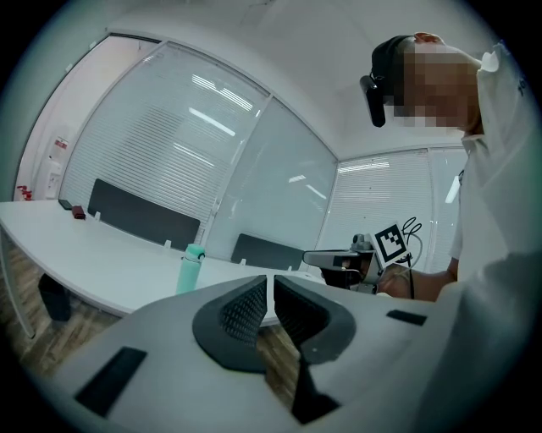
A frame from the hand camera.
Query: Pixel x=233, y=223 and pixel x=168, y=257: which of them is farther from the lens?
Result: pixel x=233, y=223
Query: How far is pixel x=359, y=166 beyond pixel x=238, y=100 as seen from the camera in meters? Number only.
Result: 0.513
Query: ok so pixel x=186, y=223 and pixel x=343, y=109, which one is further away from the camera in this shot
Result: pixel x=343, y=109
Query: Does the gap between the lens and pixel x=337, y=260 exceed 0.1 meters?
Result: Yes
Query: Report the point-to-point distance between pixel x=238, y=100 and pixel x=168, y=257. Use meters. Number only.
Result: 1.320
